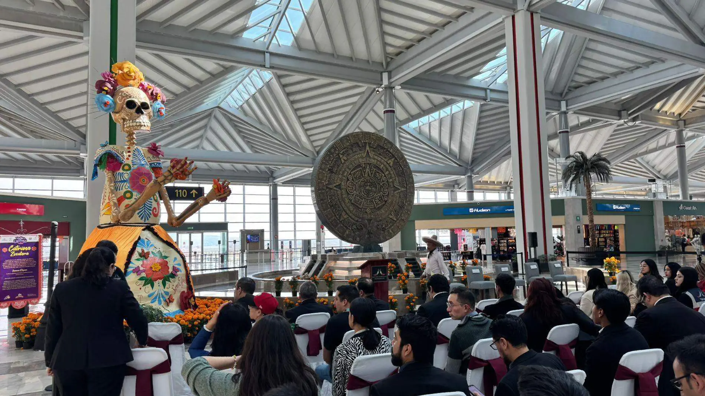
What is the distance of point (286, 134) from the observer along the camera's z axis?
25281 millimetres

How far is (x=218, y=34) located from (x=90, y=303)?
45.4ft

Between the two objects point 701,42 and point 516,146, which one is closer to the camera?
point 516,146

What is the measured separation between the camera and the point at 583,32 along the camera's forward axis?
14.8 meters

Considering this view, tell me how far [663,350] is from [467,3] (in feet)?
38.1

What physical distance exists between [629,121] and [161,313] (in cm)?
2678

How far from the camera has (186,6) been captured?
13.8 meters

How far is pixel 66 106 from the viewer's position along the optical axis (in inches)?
733

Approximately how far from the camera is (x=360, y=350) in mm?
3039

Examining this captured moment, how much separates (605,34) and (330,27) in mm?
8665

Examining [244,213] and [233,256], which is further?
[244,213]

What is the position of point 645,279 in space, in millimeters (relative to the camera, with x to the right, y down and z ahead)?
(2420, 675, 4008)

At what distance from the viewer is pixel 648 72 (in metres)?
19.3

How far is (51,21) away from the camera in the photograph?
12.2 meters

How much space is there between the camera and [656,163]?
1577 inches

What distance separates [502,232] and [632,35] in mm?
14298

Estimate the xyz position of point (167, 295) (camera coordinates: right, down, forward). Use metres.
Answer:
(-2.32, 1.23, 6.09)

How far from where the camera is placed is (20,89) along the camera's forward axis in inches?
655

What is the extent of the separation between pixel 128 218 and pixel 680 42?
704 inches

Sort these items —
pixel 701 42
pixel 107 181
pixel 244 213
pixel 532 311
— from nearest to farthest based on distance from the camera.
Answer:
pixel 532 311, pixel 107 181, pixel 701 42, pixel 244 213

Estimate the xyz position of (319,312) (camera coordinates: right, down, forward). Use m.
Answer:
(-0.31, 1.06, 4.49)

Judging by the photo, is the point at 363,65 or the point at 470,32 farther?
the point at 363,65

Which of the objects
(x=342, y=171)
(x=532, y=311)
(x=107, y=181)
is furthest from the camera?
(x=342, y=171)
